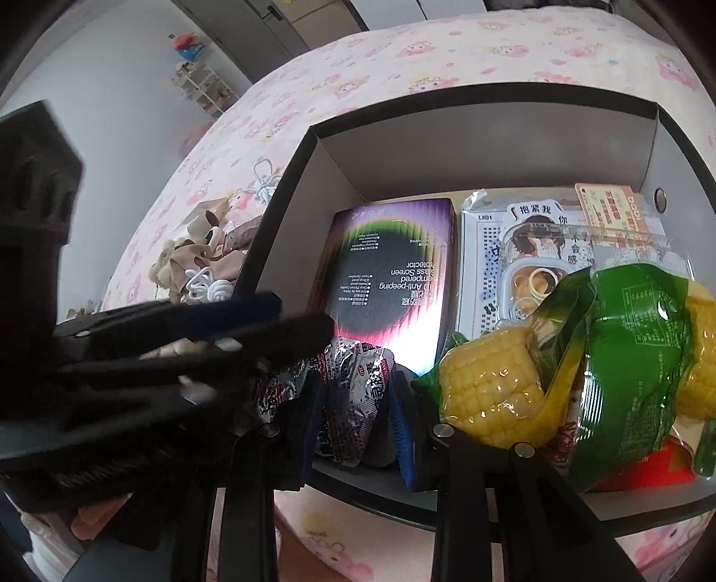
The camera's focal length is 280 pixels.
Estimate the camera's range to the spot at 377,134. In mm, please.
roughly 190 millimeters
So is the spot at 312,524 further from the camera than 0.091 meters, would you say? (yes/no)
yes
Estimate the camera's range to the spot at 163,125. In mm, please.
roughly 1478 millimeters
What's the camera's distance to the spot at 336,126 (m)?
roughly 0.191 meters
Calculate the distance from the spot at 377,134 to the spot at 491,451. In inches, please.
roughly 8.7 inches
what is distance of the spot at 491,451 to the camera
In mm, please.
roughly 68 millimeters
